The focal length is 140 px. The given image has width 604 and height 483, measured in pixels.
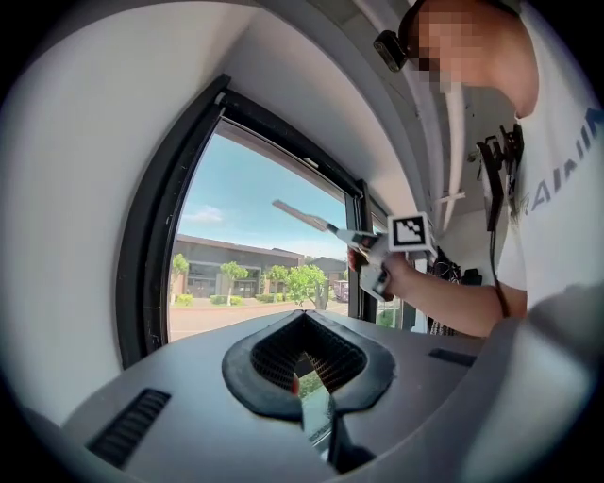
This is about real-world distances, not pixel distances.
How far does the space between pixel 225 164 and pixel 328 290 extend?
2.202ft

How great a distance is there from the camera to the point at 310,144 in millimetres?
566

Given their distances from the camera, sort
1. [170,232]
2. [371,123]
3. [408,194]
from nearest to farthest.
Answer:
[170,232]
[371,123]
[408,194]

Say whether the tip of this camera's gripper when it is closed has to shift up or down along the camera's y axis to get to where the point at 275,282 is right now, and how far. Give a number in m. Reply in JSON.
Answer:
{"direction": "down", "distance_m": 0.091}

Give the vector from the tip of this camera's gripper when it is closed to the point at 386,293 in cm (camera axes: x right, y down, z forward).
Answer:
(14.7, 4.6, 12.6)

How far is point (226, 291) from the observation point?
364 millimetres

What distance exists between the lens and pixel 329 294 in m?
0.663

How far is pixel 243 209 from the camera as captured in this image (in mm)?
434

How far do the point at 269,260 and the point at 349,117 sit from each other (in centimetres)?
65.9

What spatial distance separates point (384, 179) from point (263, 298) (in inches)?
39.03

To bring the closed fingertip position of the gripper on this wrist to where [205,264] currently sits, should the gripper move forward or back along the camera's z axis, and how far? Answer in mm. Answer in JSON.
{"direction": "forward", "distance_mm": 227}

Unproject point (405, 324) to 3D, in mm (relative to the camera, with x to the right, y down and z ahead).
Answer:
(1660, 1373, 1840)

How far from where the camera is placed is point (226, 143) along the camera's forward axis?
0.406 meters

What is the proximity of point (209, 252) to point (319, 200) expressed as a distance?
54.9 cm

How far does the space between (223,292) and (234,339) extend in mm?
362

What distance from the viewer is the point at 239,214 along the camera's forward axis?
1.389 ft

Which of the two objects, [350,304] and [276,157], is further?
[350,304]

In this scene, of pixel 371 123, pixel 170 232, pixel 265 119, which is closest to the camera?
pixel 170 232

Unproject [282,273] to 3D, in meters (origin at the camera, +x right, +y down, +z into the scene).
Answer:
(-0.076, 0.116, 0.507)

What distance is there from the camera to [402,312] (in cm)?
176.5

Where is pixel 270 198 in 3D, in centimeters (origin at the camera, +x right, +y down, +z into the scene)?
(-12.3, -15.9, 51.3)

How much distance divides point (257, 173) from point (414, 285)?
0.567 metres

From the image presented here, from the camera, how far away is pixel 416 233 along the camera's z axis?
0.189m

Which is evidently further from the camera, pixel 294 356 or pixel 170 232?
pixel 170 232

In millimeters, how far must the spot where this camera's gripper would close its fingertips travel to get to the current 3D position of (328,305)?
607

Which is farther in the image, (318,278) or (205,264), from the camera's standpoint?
(318,278)

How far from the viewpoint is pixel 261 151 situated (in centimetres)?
51.0
